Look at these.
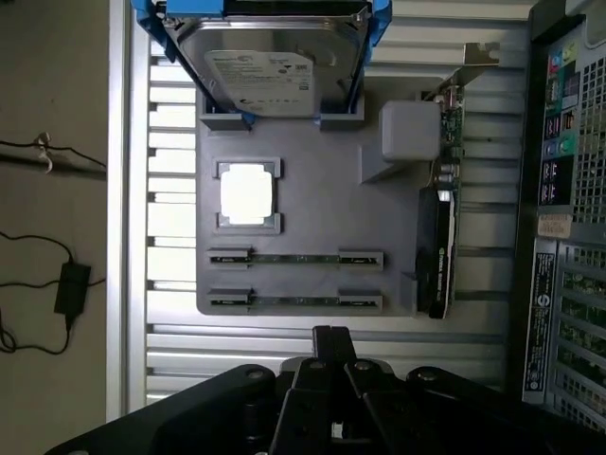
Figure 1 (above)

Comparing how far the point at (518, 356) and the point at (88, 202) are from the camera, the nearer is the point at (518, 356).
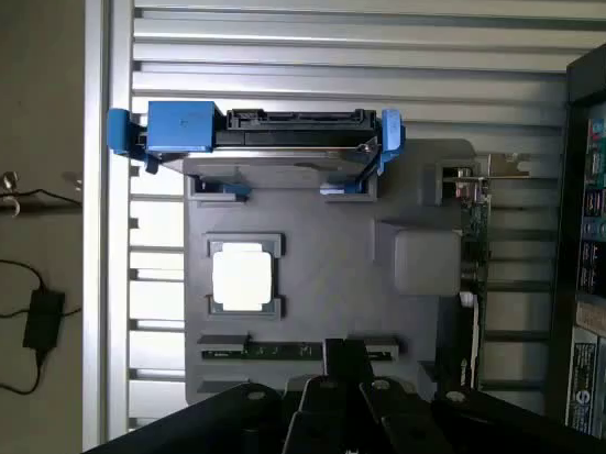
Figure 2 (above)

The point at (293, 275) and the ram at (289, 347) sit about 0.054 meters from each other.
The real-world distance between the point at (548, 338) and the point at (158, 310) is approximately 0.302 meters.
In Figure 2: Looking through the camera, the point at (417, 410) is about 0.096 meters away.
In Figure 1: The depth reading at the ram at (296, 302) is 0.326 meters.
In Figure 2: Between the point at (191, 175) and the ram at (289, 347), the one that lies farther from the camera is the ram at (289, 347).
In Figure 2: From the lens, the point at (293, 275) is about 0.325 meters away.
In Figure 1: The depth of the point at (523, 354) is 0.315 meters.
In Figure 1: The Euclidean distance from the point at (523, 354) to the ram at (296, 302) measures 0.200 meters.
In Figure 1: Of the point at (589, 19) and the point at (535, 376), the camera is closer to the point at (589, 19).
